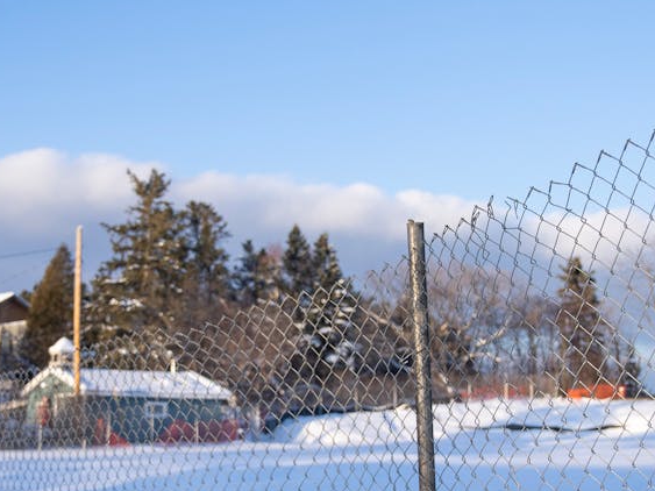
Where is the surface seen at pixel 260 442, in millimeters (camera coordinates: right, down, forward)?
(-334, 977, 4928)

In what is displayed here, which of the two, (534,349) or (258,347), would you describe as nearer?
(534,349)

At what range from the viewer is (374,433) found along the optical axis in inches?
163

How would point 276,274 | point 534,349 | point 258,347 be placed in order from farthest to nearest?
point 276,274 > point 258,347 > point 534,349

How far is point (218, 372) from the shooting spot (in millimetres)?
4670

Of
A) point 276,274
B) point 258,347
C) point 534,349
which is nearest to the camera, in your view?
point 534,349

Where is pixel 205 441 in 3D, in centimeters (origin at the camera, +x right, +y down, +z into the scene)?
(-71, 115, 581)

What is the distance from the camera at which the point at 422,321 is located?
3.16 m

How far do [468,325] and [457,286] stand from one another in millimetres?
140

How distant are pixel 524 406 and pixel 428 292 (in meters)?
0.49

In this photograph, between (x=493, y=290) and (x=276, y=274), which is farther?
(x=276, y=274)

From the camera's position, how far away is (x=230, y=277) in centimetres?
5743

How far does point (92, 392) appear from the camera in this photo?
230 inches

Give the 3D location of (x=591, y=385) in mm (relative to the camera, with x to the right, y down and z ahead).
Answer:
(803, 427, 3036)

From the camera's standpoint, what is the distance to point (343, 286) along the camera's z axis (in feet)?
11.5

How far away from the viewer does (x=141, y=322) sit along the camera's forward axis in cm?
4923

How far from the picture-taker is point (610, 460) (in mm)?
3631

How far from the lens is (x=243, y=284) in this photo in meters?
57.0

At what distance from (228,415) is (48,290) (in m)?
58.1

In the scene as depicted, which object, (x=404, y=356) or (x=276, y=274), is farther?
(x=276, y=274)

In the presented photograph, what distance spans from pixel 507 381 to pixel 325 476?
11.4 m

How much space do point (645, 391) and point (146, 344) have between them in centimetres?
271

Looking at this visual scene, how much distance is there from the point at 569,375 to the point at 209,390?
311 cm
